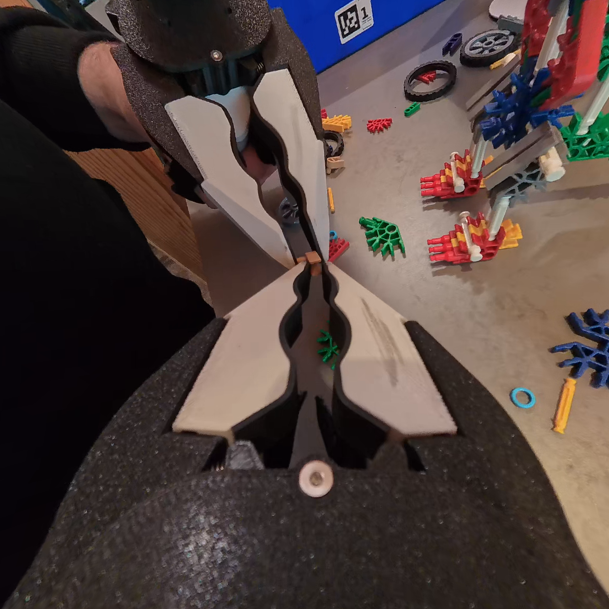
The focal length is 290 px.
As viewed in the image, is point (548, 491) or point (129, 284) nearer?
point (548, 491)

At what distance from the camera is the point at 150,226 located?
2.666 ft

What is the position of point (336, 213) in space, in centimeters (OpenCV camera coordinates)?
(2.7, -7.6, 23.4)

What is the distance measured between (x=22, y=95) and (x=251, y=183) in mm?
253

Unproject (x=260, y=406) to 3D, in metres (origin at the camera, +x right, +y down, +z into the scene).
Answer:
(-0.010, 0.024, 0.069)

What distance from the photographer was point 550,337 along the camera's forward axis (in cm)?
14.1

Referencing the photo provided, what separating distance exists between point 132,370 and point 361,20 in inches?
16.39

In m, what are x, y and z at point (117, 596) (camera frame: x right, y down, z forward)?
(-0.025, 0.039, 0.041)

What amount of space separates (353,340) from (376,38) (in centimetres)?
40.7

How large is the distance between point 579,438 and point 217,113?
226 millimetres

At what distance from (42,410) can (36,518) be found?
5.1cm

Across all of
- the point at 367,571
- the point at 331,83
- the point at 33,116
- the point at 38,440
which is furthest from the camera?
the point at 331,83

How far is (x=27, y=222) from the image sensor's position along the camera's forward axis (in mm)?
171

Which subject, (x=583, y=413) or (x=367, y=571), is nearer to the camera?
(x=367, y=571)

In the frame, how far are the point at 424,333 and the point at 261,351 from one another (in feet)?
0.168

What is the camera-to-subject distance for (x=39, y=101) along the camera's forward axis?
0.243 meters

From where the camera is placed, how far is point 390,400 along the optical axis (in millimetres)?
70

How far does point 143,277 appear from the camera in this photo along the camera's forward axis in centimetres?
24.2

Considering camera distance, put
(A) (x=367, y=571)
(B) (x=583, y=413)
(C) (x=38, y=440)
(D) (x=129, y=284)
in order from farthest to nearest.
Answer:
(D) (x=129, y=284)
(C) (x=38, y=440)
(B) (x=583, y=413)
(A) (x=367, y=571)

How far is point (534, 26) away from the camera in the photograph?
0.109 m

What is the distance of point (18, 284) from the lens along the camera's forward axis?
0.157 meters

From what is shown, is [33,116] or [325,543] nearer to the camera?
[325,543]

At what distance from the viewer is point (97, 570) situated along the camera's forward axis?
1.72 inches
